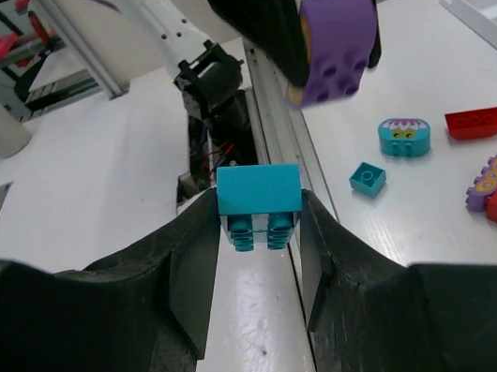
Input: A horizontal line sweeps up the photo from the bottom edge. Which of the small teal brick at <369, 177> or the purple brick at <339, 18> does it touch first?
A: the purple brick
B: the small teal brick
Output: B
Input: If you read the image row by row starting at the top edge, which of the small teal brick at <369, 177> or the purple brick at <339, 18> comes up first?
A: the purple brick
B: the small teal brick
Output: A
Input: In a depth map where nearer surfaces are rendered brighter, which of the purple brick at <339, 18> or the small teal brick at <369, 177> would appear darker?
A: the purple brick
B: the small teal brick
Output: B
